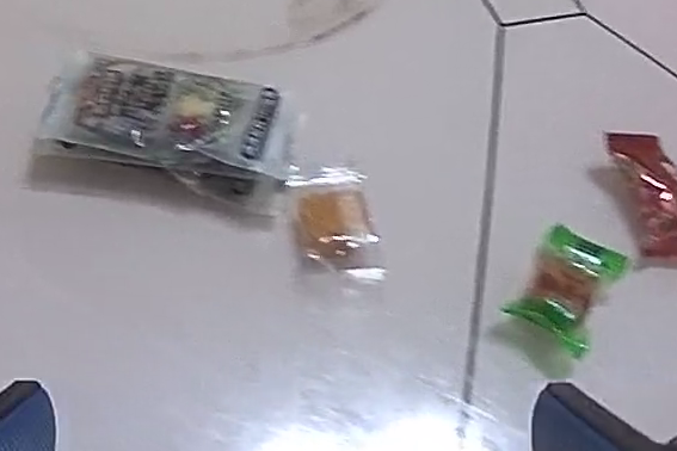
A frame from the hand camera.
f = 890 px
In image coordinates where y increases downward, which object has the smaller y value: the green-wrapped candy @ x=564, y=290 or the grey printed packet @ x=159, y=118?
The grey printed packet
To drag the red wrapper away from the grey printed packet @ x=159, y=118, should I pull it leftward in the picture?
No
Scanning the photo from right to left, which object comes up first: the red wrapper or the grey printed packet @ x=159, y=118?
The red wrapper
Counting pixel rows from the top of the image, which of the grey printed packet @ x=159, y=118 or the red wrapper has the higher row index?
The red wrapper
